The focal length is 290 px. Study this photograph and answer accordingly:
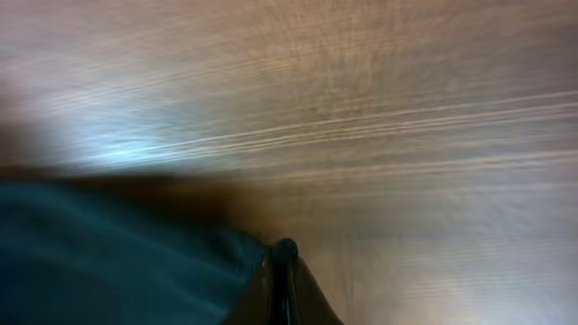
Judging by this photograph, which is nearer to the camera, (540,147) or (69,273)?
(540,147)

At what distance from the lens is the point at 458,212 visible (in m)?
0.152

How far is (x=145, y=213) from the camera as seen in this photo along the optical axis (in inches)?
6.99

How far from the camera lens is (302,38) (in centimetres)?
15.7

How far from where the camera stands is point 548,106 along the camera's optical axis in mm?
141

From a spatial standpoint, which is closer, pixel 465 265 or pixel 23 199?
pixel 465 265

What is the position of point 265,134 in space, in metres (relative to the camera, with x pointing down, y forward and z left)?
(-0.016, 0.165, 0.012)

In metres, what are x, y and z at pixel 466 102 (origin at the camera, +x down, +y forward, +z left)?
(-0.030, 0.147, -0.091)

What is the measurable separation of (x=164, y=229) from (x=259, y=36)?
12.4 cm

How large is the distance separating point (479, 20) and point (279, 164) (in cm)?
12.4

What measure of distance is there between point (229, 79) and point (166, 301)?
0.143m

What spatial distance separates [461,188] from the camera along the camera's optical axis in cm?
15.1

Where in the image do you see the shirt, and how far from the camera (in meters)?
(118, 262), 0.184 meters

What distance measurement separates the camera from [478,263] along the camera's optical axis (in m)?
0.152

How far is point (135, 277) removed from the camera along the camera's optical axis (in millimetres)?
185

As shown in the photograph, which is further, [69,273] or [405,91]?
[69,273]

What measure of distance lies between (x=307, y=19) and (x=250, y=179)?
3.65 inches

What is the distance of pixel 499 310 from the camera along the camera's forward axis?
153 mm
